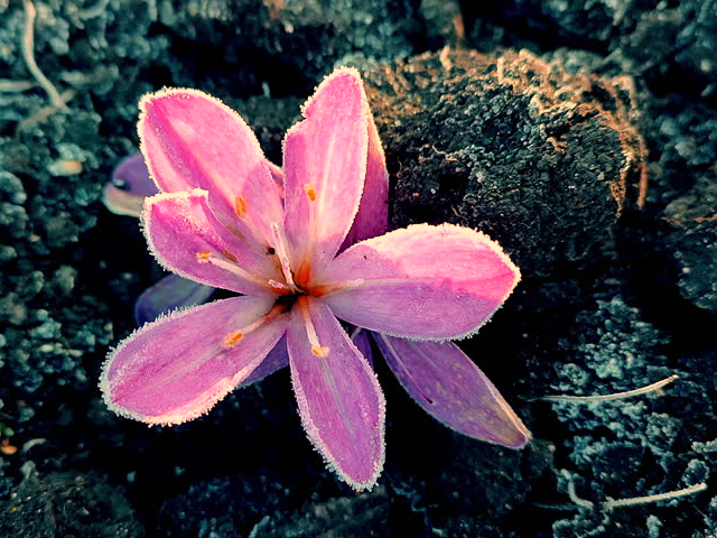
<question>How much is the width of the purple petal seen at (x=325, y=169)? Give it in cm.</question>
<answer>0.9 centimetres</answer>
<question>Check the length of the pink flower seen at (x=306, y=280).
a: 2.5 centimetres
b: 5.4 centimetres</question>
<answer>b</answer>
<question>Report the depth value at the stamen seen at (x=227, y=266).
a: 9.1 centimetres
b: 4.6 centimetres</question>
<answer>a</answer>
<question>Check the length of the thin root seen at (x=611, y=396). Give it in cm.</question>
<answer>1.8 centimetres</answer>
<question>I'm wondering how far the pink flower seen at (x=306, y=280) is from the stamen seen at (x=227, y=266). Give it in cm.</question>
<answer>1.0 centimetres</answer>
